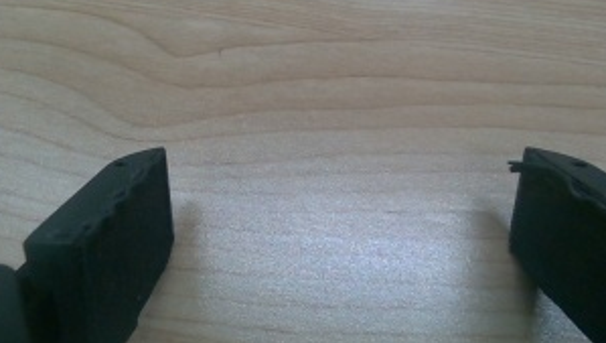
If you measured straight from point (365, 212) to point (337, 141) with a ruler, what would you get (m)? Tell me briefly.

Roughly 0.021 meters in a straight line.

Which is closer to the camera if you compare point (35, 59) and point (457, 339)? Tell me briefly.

Point (457, 339) is nearer the lens.

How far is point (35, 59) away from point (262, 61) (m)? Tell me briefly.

Roughly 0.068 meters.

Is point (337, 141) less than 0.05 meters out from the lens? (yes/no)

No.

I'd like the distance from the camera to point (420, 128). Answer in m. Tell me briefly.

Its depth is about 0.119 meters.

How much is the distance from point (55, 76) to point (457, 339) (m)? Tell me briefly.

Roughly 0.128 meters.

